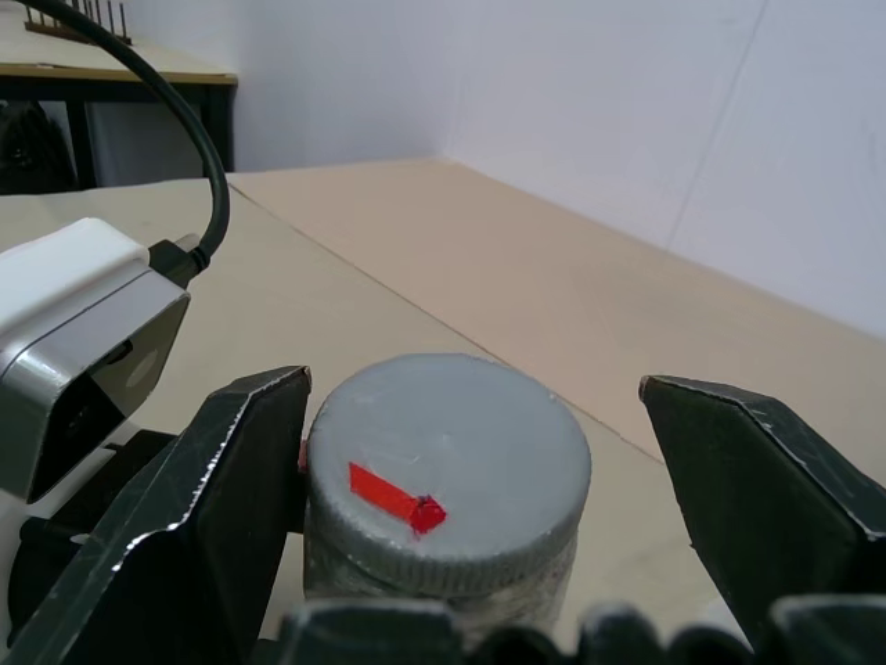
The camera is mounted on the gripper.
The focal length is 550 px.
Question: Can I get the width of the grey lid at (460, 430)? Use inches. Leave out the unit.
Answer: 1.6

